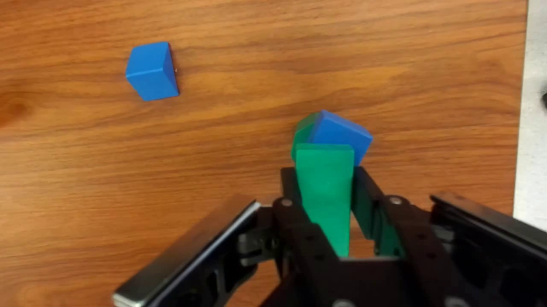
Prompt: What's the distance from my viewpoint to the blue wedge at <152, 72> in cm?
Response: approx. 22 cm

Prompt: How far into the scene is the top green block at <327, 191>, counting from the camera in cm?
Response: approx. 16 cm

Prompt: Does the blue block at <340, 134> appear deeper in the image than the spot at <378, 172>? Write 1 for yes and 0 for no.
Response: 0

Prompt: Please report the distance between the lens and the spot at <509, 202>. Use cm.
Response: approx. 24 cm

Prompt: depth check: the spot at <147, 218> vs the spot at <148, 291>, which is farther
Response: the spot at <147, 218>

